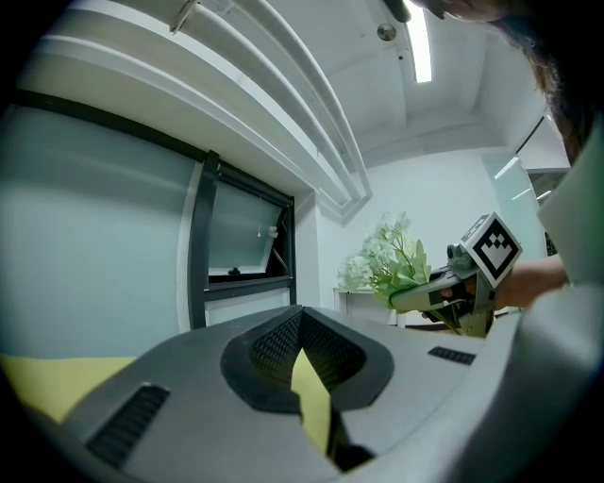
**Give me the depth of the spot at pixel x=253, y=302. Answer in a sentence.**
The spot at pixel x=253, y=302 appears at a camera distance of 1.026 m.

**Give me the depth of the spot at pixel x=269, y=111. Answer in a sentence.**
The spot at pixel x=269, y=111 appears at a camera distance of 0.703 m.

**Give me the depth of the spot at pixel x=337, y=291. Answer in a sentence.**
The spot at pixel x=337, y=291 appears at a camera distance of 1.557 m.

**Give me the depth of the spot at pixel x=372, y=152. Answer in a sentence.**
The spot at pixel x=372, y=152 appears at a camera distance of 2.005 m.

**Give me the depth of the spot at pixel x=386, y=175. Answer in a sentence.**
The spot at pixel x=386, y=175 appears at a camera distance of 1.841 m.

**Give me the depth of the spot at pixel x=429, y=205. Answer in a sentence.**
The spot at pixel x=429, y=205 appears at a camera distance of 1.460 m.

